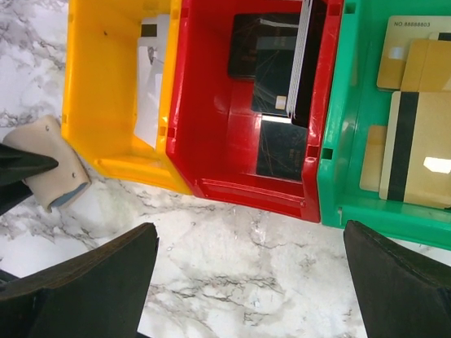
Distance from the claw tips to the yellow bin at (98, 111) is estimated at 25 centimeters.
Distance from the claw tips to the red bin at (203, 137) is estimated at 15 centimeters.
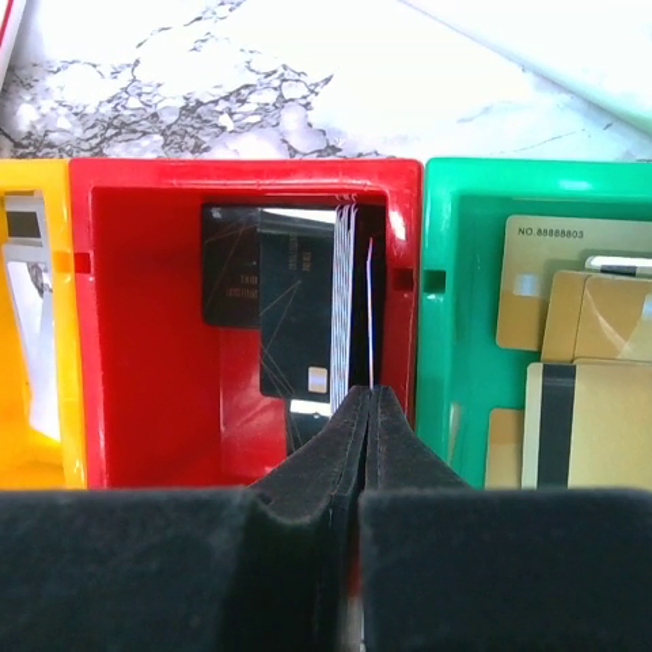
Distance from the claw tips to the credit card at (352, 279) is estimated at 5 centimeters.
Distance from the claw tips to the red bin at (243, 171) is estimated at 8 centimeters.
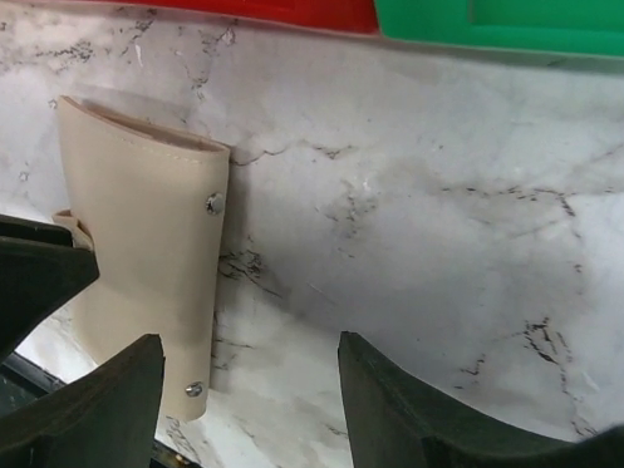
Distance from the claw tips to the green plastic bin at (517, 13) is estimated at 11 centimeters.
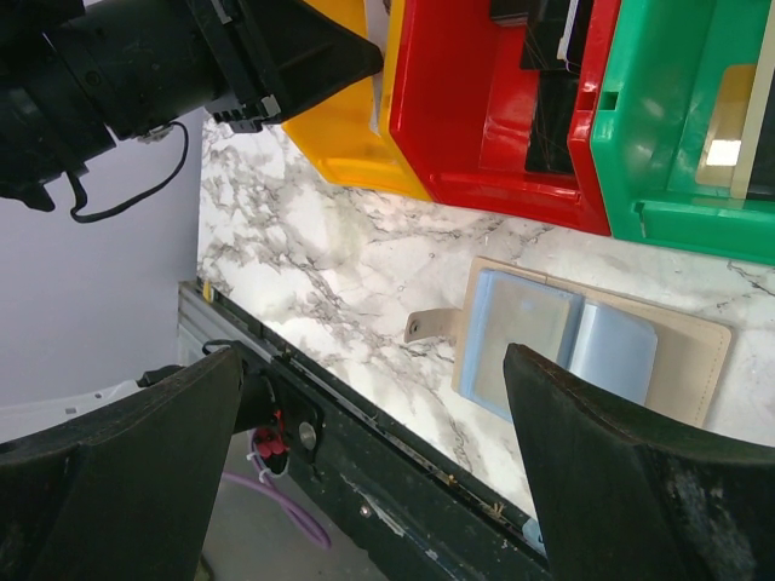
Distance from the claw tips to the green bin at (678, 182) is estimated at 19 centimeters.
